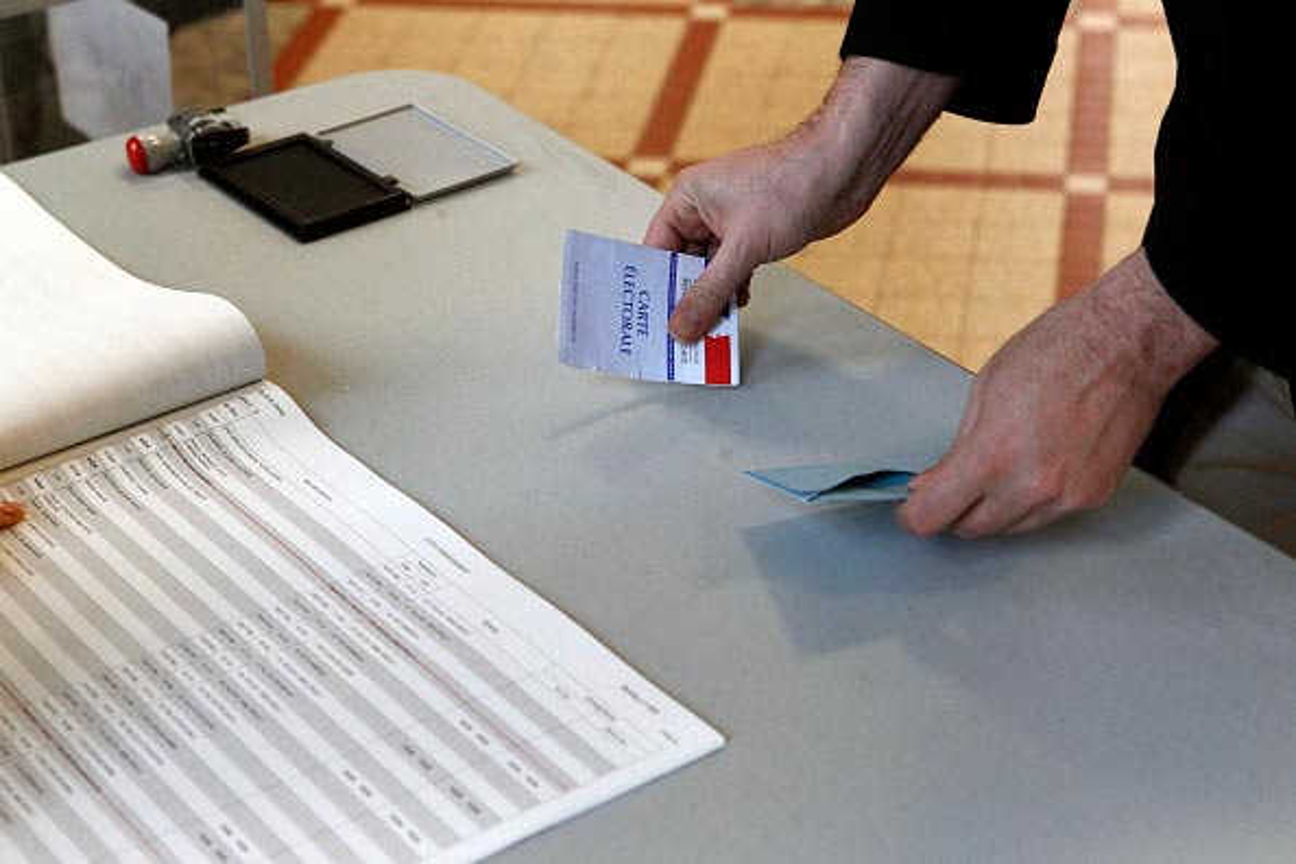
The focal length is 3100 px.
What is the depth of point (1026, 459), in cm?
156.8
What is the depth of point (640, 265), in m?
1.750
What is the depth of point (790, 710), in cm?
147.0
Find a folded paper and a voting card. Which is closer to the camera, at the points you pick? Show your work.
Folded paper: pixel (836, 483), depth ≈ 156.0 cm
Voting card: pixel (638, 315), depth ≈ 173.1 cm
Depths: 156.0 < 173.1
Closer to the camera: folded paper
